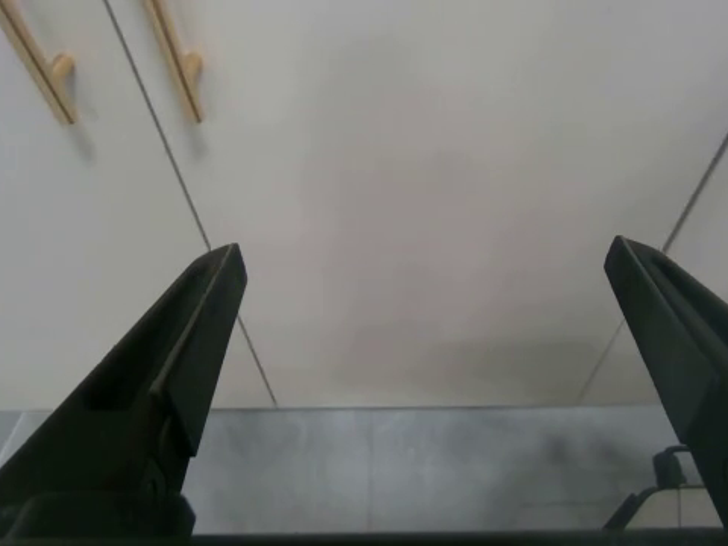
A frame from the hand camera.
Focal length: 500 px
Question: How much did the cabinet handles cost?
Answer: The photo can't show what the handles cost.

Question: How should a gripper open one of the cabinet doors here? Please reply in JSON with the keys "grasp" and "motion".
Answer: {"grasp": "close the fingers gently around the bar handle", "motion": "pull slowly outward and follow the door's swing"}

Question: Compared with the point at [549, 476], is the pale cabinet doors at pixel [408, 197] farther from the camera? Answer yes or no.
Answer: No

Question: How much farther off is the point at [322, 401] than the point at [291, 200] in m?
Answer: 0.297m

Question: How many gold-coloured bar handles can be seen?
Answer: Two handles

